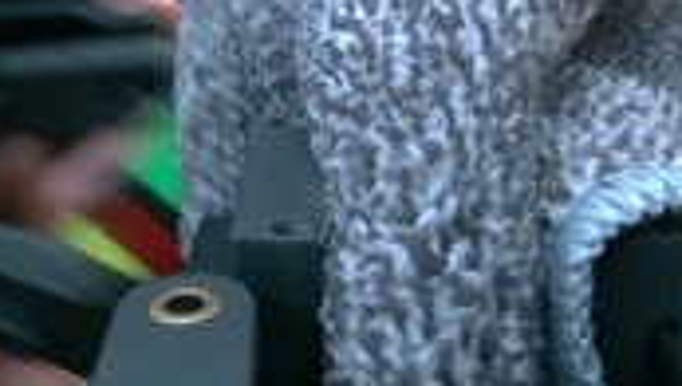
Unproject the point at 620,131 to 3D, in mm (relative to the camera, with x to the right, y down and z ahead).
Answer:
(29, -6, 89)

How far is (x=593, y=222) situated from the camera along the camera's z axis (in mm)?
81

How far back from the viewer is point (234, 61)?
0.11 meters

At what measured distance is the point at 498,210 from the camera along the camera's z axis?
0.08 metres

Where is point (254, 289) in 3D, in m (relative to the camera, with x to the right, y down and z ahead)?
(-0.008, 0.009, 0.079)

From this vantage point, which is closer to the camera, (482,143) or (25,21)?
(482,143)

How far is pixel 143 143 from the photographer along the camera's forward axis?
0.21 m

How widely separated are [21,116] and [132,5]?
41mm

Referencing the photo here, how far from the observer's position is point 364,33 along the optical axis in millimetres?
82

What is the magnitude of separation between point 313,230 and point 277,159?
0.01m

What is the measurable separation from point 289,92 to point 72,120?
0.13 meters

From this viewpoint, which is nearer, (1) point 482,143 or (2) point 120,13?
(1) point 482,143

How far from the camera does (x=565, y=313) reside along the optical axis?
0.263 ft

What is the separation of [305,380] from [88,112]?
5.72 inches

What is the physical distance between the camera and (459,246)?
0.250 feet

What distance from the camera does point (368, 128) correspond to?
0.261 ft

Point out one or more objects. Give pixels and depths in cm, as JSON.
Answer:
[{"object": "grey knitted sock", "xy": [467, 41], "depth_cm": 8.1}]

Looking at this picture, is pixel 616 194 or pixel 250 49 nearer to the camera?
pixel 616 194
